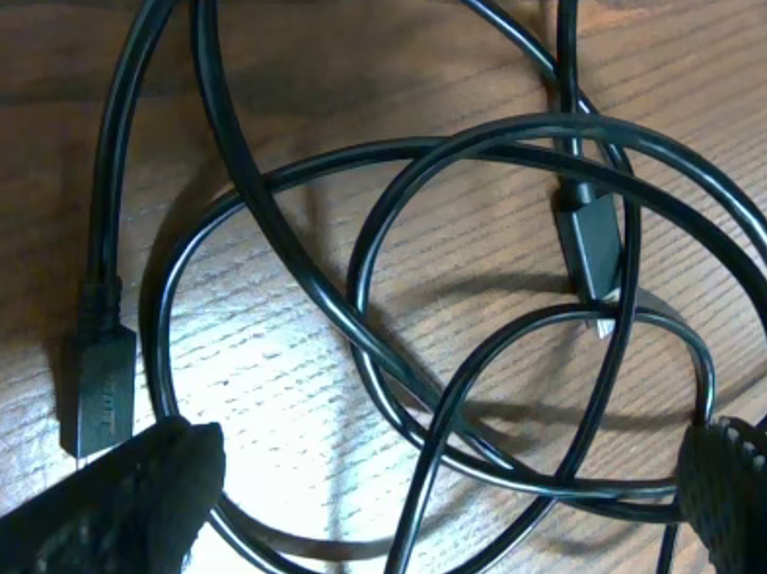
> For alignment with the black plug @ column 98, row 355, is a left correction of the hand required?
Yes.
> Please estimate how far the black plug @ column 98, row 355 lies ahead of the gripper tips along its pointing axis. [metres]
0.017 metres.
